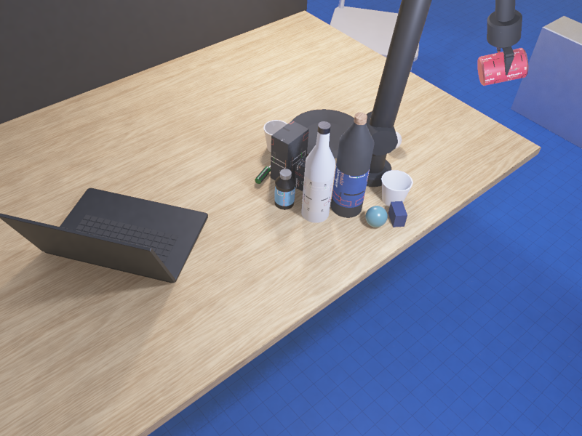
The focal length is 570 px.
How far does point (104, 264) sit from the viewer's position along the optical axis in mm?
1393

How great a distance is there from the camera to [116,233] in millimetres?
1478

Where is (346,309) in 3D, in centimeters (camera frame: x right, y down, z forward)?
(21.4, 35.4, 219.4)

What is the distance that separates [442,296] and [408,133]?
749mm

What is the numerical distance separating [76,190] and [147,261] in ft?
1.554

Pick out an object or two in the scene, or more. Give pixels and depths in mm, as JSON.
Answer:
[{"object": "box", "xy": [288, 148], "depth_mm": 1543}, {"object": "block", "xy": [397, 214], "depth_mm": 1527}, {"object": "bottle", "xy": [352, 168], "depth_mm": 1442}, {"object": "laptop", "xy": [122, 224], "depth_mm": 1500}]

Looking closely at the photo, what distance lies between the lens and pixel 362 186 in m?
1.499

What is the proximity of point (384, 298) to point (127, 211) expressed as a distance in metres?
1.121

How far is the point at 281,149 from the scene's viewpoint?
156.2cm

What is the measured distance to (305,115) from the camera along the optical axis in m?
1.864

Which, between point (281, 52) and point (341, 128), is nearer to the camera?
point (341, 128)

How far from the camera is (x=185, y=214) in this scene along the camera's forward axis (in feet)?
5.048

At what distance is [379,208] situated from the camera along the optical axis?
152.0 centimetres

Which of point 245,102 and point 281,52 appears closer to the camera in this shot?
point 245,102

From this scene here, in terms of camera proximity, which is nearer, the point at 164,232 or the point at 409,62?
the point at 409,62

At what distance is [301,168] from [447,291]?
1.013 meters

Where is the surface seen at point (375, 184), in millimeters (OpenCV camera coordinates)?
(245, -98, 1649)

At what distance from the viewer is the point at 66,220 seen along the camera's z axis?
1.504 m
